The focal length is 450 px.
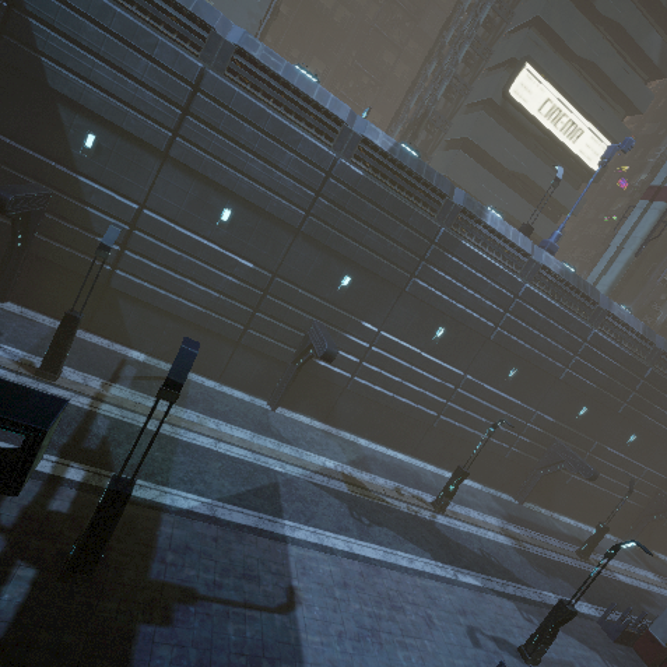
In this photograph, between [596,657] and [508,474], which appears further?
[508,474]

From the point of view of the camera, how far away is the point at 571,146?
3352 centimetres

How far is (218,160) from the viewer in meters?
19.2

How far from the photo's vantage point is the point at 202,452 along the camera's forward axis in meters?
16.4

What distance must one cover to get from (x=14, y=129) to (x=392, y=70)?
4717 cm

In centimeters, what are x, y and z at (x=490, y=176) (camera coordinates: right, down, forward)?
(1195, -1181, 3333)

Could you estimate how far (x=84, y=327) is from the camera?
20.4m

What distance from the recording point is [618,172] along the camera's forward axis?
48051 millimetres

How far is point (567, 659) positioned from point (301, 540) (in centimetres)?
1109

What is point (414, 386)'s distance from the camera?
964 inches

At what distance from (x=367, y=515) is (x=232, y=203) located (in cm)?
1428

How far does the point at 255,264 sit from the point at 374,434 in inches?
450

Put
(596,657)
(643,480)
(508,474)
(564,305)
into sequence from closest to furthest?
1. (596,657)
2. (564,305)
3. (508,474)
4. (643,480)

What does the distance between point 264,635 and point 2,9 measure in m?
21.3

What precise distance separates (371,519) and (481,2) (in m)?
39.5

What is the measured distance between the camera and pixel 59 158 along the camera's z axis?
18172 mm

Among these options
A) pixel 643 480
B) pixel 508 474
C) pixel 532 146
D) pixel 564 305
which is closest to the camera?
pixel 564 305

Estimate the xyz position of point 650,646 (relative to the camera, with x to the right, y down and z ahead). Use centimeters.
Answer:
(1376, 1357, 1796)

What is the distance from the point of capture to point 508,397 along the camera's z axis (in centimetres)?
2600

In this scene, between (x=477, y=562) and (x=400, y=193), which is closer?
(x=477, y=562)

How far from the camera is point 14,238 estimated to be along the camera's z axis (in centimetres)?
1761

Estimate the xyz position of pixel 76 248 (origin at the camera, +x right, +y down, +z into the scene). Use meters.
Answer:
(-10.31, -3.42, 19.10)

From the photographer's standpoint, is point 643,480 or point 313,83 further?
point 643,480
